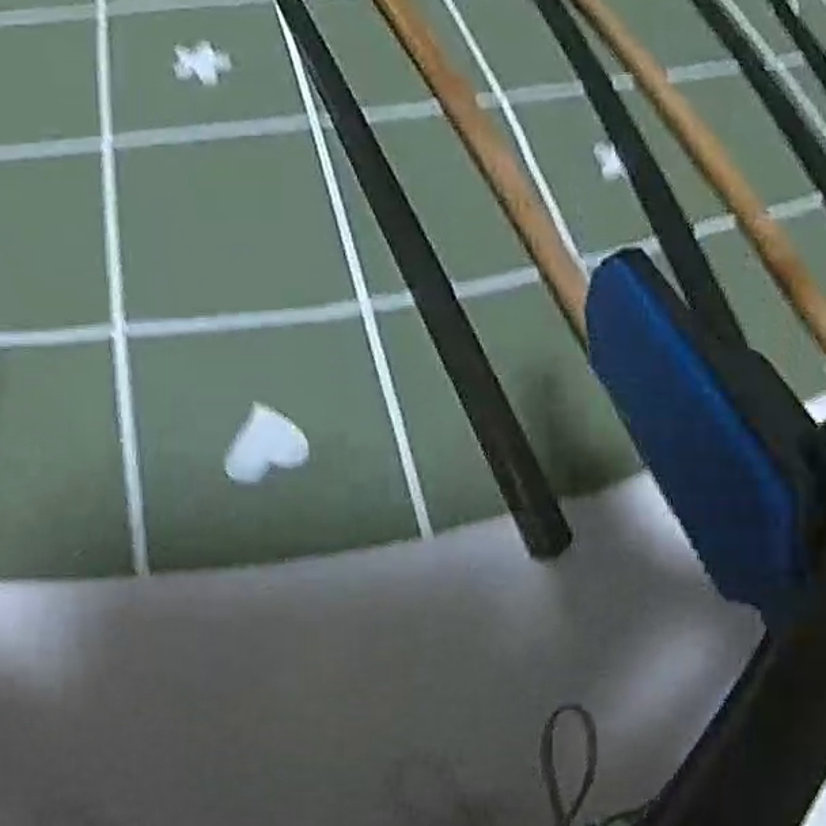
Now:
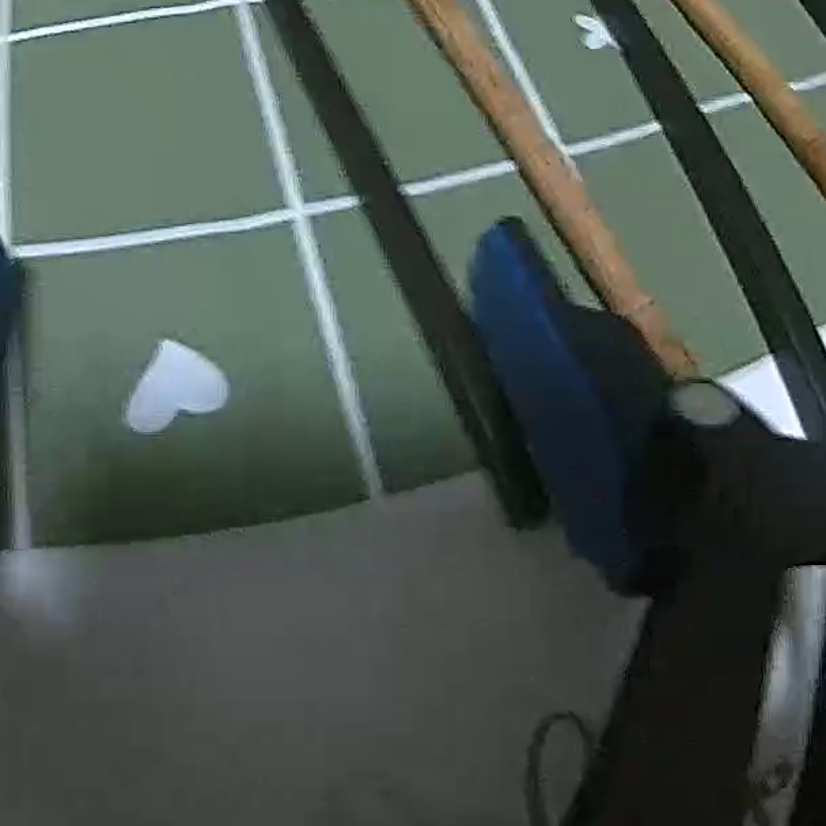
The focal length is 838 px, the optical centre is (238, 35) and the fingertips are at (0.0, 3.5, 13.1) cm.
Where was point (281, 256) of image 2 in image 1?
[351, 339]
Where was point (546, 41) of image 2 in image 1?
[568, 170]
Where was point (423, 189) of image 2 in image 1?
[466, 290]
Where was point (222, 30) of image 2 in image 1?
[300, 148]
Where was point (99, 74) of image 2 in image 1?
[193, 179]
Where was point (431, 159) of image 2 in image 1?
[474, 264]
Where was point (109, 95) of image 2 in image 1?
[201, 199]
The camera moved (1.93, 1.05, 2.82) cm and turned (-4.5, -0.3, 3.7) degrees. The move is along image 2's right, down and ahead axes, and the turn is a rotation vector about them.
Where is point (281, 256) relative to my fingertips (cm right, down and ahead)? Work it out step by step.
In image 1: (351, 339)
Lens distortion: too large to triangulate
Estimated depth ≈ 12.9 cm
Right of the camera = (x - centre x) × depth / focal length = (281 - 238) × 12.9 / 838 = 0.7 cm
Down from the camera = (y - centre y) × depth / focal length = (256 - 35) × 12.9 / 838 = 3.4 cm
From the fingertips = (right, down, depth) - fingertips = (0.7, 3.4, 12.9) - (0.0, 3.5, 13.1) = (0.7, -0.1, -0.2) cm
Between the fingers? yes
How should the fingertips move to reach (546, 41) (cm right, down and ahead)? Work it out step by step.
In image 1: (568, 170)
Lens distortion: too large to triangulate
Estimated depth ≈ 16.0 cm
Right of the camera ≈ 6.2 cm
Down from the camera ≈ 0.1 cm
From the fingertips = (right, down, depth) - fingertips = (6.2, 0.1, 16.0) - (0.0, 3.5, 13.1) = (6.2, -3.4, 2.9) cm
Between the fingers? no
